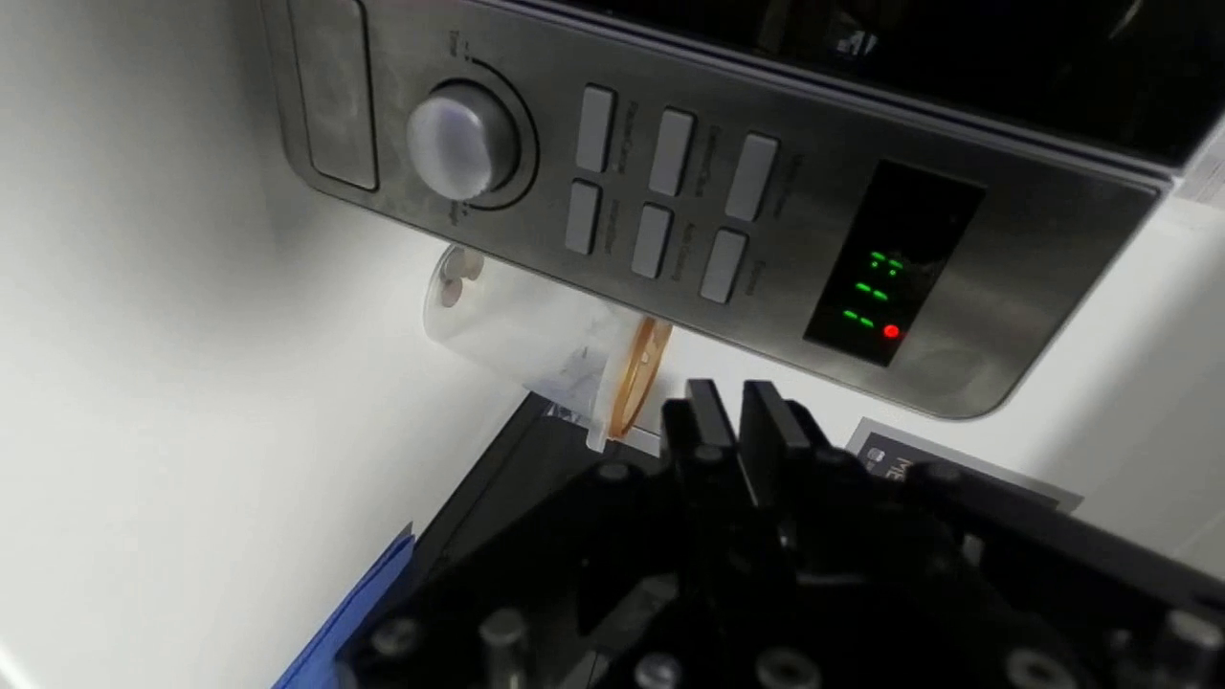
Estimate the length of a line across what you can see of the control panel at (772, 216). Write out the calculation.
Real size ≈ 24.0 cm
Endpoints: (275, 84), (1080, 299)
Size in the image = √((1080 − 275)² + (299 − 84)²) = 833 px
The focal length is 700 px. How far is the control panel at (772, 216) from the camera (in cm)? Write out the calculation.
Distance = focal length × real size / size in the image = 700 × 24.0 / 833 = 20.2 cm
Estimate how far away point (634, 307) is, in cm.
22.1
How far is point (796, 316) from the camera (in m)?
0.198
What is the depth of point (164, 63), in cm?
21.3
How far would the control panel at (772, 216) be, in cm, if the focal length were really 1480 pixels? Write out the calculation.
Distance = focal length × real size / size in the image = 1480 × 24.0 / 833 = 42.6 cm
